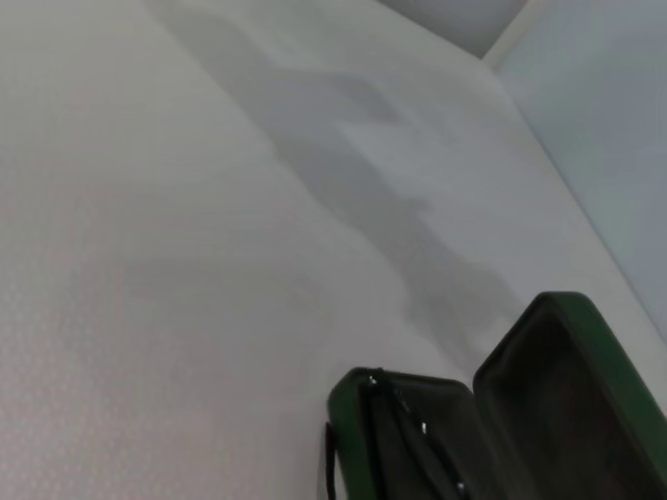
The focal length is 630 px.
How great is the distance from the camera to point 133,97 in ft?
0.894

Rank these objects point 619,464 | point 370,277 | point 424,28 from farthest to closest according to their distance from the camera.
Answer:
point 424,28 → point 370,277 → point 619,464

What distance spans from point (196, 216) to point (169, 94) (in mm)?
75

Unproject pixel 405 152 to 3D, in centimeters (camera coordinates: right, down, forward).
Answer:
(4.1, -6.2, 39.3)

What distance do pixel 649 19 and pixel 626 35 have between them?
0.80 inches

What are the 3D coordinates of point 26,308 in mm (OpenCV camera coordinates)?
(-89, 16, 181)

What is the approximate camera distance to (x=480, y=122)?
0.505 m

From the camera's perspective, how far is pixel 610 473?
188 mm

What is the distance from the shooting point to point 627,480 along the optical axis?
0.600 ft

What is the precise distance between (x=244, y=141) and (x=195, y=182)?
49mm

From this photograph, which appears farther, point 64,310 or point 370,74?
point 370,74

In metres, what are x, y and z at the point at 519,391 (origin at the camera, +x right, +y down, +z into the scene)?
(0.063, 0.049, 0.224)

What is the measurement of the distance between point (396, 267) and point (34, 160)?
0.161 m

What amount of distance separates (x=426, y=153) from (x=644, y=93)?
183mm

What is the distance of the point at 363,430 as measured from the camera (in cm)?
20.4

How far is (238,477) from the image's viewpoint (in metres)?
0.184

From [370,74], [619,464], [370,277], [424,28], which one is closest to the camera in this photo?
[619,464]

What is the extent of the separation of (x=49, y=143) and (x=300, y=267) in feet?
0.341

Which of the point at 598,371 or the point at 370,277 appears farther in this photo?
the point at 370,277

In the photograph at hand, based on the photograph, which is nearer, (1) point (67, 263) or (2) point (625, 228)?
(1) point (67, 263)

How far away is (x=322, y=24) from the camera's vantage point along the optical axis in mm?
452

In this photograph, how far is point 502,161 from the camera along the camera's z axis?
47.5 cm

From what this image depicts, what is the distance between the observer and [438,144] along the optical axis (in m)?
0.430
